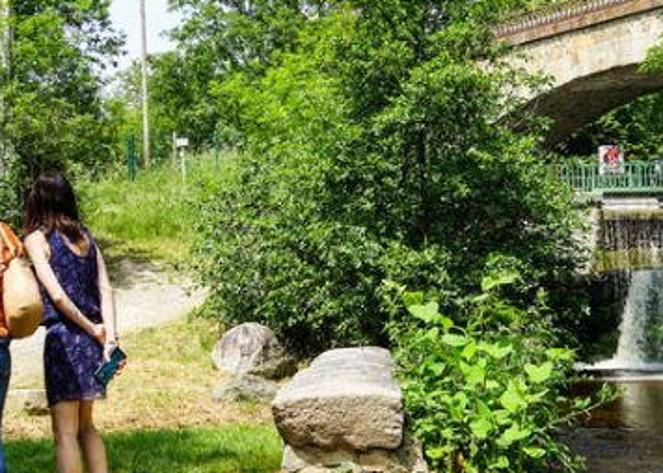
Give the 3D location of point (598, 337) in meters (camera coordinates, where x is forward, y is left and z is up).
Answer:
(23.81, -5.87, -2.23)

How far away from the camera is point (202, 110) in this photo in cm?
4040

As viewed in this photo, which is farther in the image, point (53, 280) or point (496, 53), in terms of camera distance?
point (496, 53)

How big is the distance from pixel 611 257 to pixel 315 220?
1152cm

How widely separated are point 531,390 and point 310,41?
15.5m

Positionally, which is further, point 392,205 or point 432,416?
point 392,205

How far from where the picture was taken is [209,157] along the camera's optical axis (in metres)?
31.2

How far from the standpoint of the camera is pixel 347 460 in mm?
5606

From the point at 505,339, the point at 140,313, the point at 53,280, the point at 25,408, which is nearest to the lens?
the point at 53,280

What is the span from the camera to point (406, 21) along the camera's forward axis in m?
12.7

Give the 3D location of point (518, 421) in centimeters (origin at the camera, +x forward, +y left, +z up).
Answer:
(582, -101, -100)

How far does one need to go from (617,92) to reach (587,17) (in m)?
2.52

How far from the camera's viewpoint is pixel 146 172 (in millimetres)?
30037

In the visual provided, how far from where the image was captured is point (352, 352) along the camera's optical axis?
22.9 feet

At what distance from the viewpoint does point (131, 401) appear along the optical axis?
38.3 feet

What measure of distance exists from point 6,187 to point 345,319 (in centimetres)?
1073

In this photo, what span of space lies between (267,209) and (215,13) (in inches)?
977

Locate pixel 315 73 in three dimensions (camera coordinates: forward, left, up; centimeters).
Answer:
(1580, 24, 244)

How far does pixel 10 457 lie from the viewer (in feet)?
27.8

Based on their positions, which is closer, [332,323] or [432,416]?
[432,416]

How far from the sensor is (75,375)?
5152 mm

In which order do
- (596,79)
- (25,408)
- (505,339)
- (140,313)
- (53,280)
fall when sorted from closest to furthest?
1. (53,280)
2. (505,339)
3. (25,408)
4. (140,313)
5. (596,79)

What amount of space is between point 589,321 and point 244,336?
11763 mm
